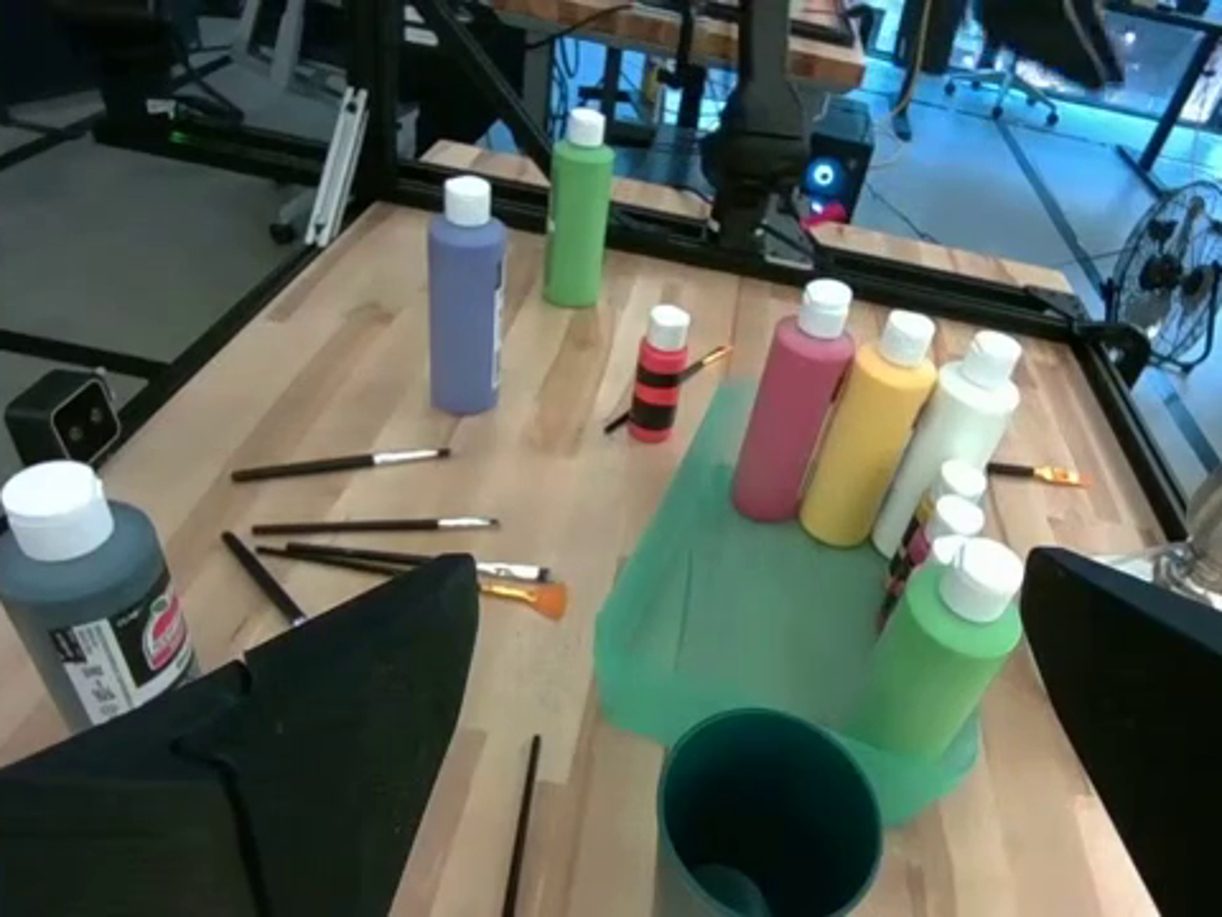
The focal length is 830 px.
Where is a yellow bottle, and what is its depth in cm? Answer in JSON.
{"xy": [887, 385], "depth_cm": 47.2}
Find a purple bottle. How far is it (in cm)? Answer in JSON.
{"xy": [469, 233], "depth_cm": 51.2}
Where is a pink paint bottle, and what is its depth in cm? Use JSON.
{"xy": [813, 347], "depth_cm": 47.6}
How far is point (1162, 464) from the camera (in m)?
0.678
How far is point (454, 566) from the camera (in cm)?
10.0
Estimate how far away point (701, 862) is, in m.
0.369
